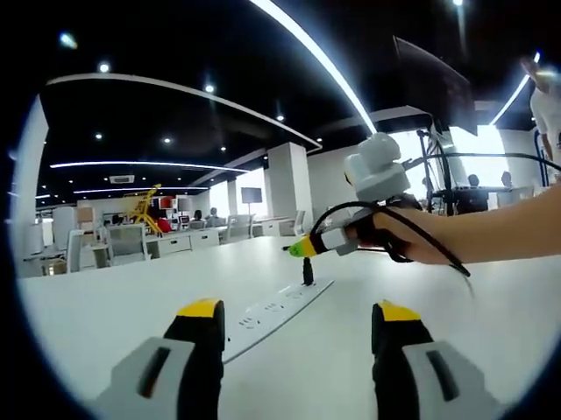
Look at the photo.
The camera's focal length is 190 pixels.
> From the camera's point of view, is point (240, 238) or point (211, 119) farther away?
point (211, 119)
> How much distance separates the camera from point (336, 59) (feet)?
approx. 6.0 ft
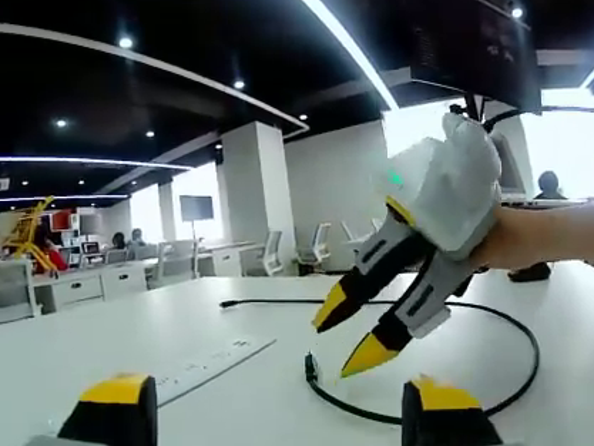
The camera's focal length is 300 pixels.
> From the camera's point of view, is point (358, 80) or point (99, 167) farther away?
point (99, 167)
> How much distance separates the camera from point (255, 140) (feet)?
approx. 14.4 ft
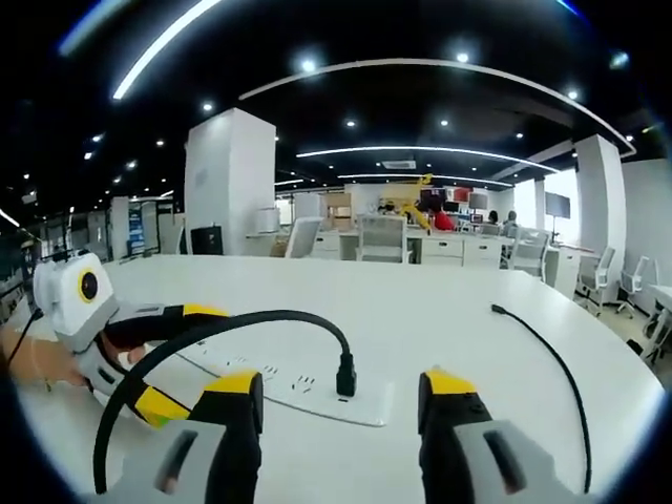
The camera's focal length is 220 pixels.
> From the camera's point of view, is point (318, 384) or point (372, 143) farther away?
point (372, 143)
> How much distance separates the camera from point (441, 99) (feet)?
approx. 8.0 ft
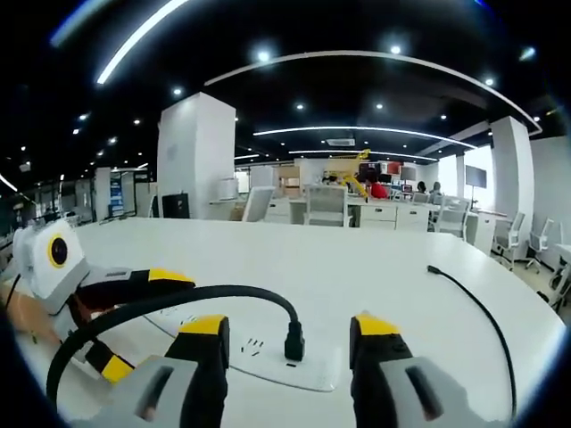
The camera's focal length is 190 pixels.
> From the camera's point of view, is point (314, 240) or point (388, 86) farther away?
point (388, 86)
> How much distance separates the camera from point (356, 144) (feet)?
approx. 17.7 ft
